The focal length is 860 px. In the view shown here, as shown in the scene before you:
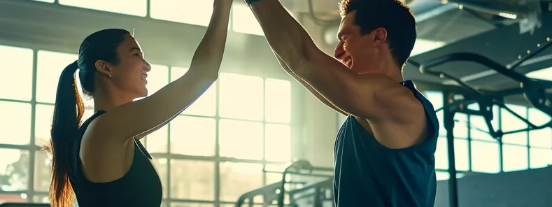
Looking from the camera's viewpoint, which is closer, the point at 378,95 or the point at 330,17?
the point at 378,95

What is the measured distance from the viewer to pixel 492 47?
31.2ft

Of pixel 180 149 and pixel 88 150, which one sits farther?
pixel 180 149

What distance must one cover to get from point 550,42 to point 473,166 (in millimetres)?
8079

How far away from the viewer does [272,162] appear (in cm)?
1127

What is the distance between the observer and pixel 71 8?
9.74 meters

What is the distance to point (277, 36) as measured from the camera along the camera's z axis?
198 centimetres

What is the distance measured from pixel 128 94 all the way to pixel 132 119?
255 millimetres

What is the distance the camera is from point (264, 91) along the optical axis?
1159 cm

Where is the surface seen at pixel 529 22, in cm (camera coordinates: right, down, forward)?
(264, -85, 902)

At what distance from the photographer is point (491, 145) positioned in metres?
13.6

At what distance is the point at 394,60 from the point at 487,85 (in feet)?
33.0

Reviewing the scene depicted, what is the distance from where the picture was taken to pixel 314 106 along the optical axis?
11644mm

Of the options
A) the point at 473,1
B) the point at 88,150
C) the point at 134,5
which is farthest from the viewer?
the point at 134,5

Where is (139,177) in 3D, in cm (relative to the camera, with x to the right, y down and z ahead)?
(-31, 17, 194)

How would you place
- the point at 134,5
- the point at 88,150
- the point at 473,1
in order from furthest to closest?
the point at 134,5 → the point at 473,1 → the point at 88,150

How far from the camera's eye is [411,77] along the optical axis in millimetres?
9862

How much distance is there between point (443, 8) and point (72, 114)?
7245mm

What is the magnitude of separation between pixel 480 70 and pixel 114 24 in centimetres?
436

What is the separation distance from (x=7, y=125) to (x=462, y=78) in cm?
535

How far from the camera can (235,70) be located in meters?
11.0

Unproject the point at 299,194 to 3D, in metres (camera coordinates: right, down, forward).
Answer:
(0.33, 1.27, 12.01)
